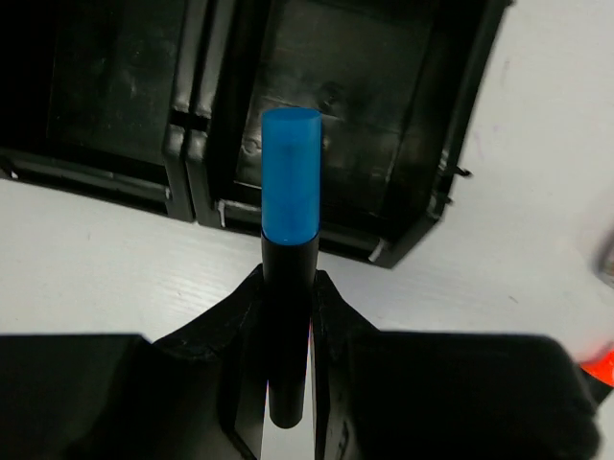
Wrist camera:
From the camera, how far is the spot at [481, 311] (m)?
It's roughly 0.266 m from the lens.

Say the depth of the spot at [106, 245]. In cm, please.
Around 25.4 cm.

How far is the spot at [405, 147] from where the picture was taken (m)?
Depth: 0.230 m.

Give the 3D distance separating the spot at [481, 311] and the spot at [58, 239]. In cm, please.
It comes to 29.7 cm.

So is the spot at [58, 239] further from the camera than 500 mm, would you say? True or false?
false

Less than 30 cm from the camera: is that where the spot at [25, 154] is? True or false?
true

